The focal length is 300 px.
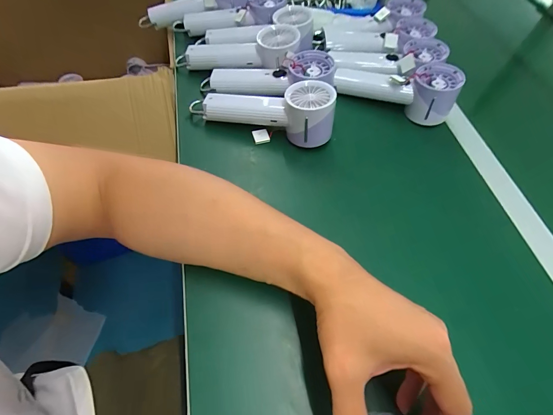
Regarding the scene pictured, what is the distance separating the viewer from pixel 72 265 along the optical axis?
3.171 feet

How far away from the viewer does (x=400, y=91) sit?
427mm

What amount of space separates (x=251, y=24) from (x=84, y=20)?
60.2 cm

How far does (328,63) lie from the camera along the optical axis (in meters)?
0.409

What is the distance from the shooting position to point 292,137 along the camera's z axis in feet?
1.287

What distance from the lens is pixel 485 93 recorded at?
2.850 feet

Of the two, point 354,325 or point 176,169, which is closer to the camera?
point 354,325

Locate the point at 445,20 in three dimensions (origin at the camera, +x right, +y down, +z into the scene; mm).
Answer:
(490, -543, 868)

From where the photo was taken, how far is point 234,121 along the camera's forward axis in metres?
0.406

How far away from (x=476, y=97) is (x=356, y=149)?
71.3 cm

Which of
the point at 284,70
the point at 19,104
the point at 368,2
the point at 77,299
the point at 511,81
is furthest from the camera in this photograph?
the point at 77,299

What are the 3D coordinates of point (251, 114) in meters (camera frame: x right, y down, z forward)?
(-0.033, -0.122, 0.392)

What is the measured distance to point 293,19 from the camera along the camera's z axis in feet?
1.465

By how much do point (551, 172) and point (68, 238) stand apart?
47.95 inches

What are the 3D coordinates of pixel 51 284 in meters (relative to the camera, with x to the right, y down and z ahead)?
(-0.724, 0.246, 0.960)

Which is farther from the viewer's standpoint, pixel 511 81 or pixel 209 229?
pixel 511 81

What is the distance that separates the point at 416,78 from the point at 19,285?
121.7 centimetres

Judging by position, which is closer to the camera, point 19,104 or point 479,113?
point 19,104

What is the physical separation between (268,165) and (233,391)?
0.846 feet

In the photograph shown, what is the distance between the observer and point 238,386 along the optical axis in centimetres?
26.4

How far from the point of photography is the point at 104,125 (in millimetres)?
505

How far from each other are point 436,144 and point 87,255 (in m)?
1.022

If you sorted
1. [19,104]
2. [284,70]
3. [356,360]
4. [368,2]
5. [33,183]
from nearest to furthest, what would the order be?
1. [356,360]
2. [33,183]
3. [284,70]
4. [19,104]
5. [368,2]
